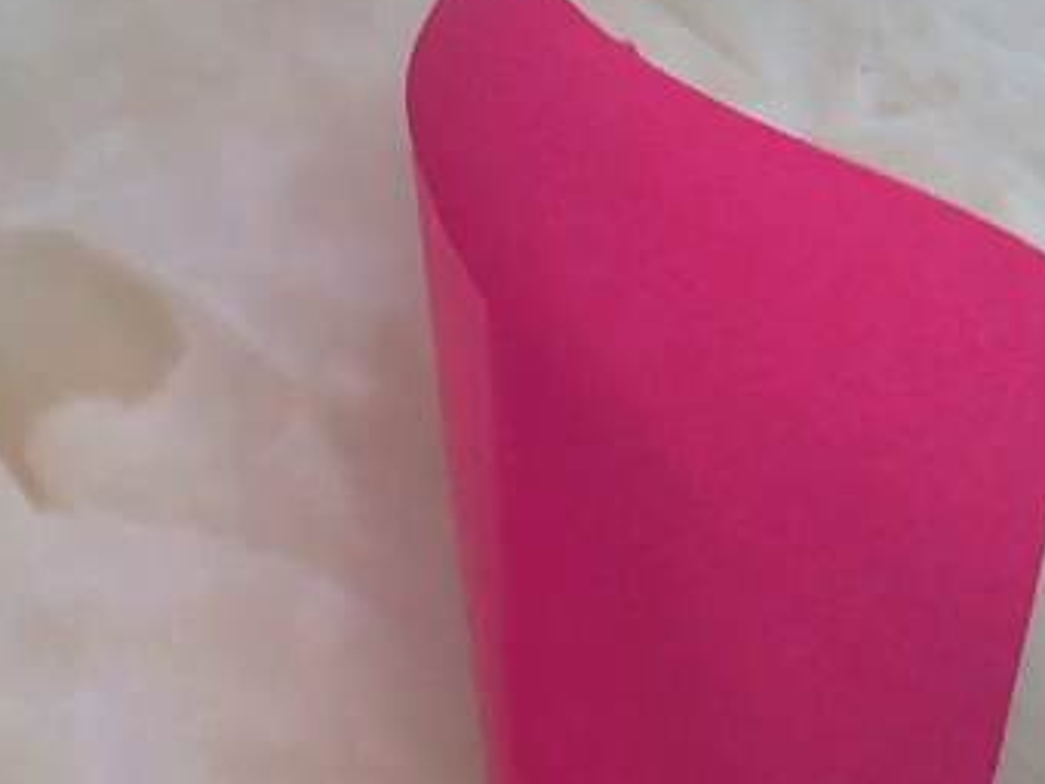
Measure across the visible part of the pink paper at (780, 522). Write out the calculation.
Physical span ≈ 7.1 cm
Edges: (450, 448), (1038, 580)
Span in the image = √((1038 − 450)² + (580 − 448)²) = 603 px
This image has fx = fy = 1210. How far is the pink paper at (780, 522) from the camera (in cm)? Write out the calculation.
Depth = focal length × physical span / span in the image = 1210 × 7.1 / 603 = 14.2 cm
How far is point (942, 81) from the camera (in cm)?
18.0
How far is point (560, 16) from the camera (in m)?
0.165
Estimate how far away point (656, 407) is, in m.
0.140
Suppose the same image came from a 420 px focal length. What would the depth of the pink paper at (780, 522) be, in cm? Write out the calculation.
Depth = focal length × physical span / span in the image = 420 × 7.1 / 603 = 4.9 cm
